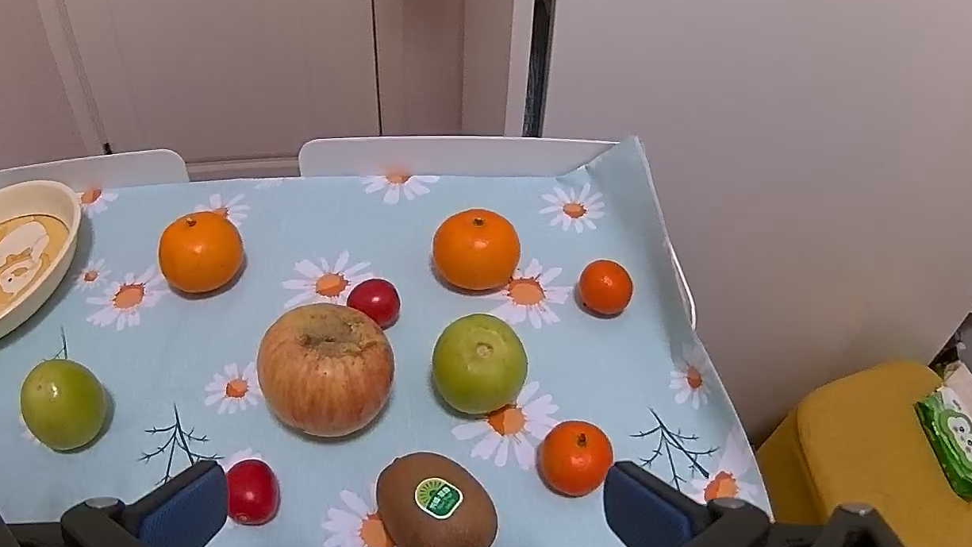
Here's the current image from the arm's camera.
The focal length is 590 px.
i need the depth for the red cherry tomato at (252, 484)
Give it in inches. Leave out the unit. Answer: 11.1
At what distance from the camera does the cream bowl at (28, 198) appear (inches)? Leave out the unit. Answer: 18.1
Set the gripper width for the red apple at (327, 363): how wide is it (inches)? Leave out the unit. Answer: 2.7
